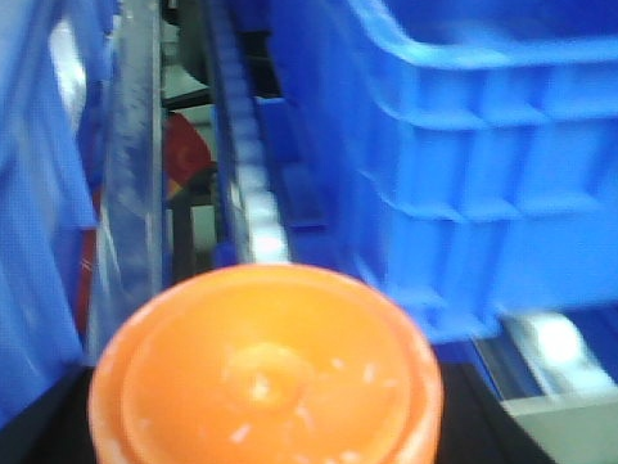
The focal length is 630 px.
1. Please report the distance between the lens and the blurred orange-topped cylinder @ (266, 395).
It's roughly 8.3 cm from the lens.
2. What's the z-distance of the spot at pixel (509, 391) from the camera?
It's about 36.8 cm away.
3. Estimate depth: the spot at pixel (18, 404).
It's about 28.2 cm away.
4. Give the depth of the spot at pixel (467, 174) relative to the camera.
Depth: 28.5 cm.
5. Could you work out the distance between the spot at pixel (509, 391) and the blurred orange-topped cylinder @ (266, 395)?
Roughly 31.6 cm in a straight line.
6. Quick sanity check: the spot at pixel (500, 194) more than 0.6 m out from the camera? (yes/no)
No.
